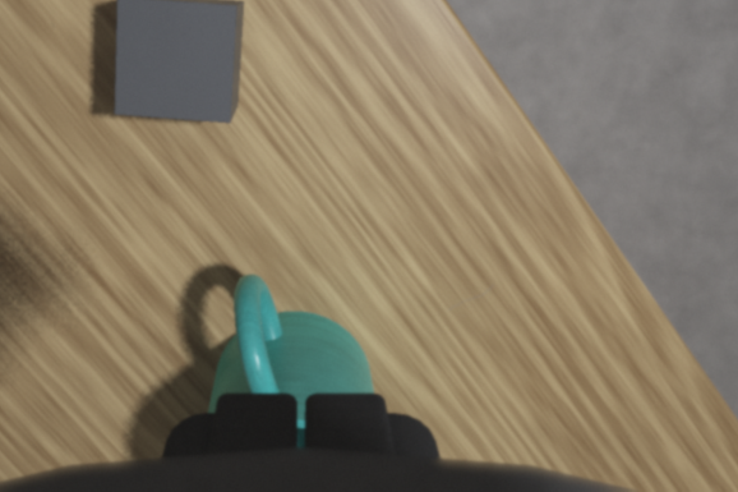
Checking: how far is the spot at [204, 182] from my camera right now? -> 38 centimeters
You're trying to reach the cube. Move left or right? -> Left
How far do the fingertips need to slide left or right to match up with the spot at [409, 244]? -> 5 centimeters right
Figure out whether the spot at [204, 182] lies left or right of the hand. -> Left
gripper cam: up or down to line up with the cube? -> Up
